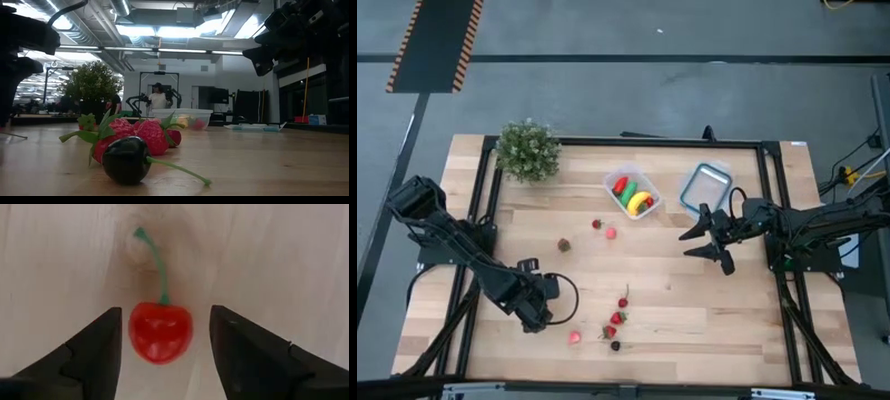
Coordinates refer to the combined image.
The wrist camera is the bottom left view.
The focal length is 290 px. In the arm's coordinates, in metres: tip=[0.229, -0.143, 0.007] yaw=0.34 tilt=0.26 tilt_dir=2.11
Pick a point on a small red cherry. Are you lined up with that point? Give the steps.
Small red cherry: at (160, 333)
Where the gripper would land: (159, 320)
Error right in the image ≈ 0.001 m
Error up in the image ≈ -0.003 m
Image right, in the arm's axes = (cos(yaw), sin(yaw)) = (cos(0.34), sin(0.34)) = (0.943, 0.333)
Image up, in the arm's axes = (-sin(yaw), cos(yaw)) = (-0.333, 0.943)
Move = error right × image right + error up × image up = 0.001 × (0.943, 0.333) + (-0.003) × (-0.333, 0.943) = (0.002, -0.002) m
Target = tip + move = (0.229, -0.143) + (0.002, -0.002) = (0.231, -0.145) m
Length of the move = √(0.002² + (-0.002)²) = 0.003 m
Lined up (within 0.02 m)? 0.003 < 0.02, so yes
